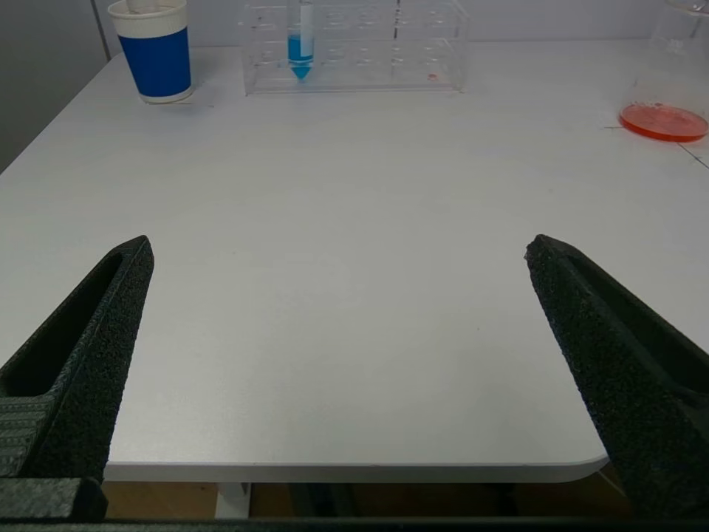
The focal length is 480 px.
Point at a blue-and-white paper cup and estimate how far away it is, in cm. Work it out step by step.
Position in the image: (152, 32)
Edges: (125, 53), (188, 48)
Size in the image = √((188 − 125)² + (53 − 48)²) = 63 px
Real size ≈ 6.5 cm
Depth = focal length × real size ÷ size in the image = 480 × 6.5 ÷ 63 = 49.5 cm
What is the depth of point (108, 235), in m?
0.343
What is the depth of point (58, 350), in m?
0.084
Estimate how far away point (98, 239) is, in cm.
34.0
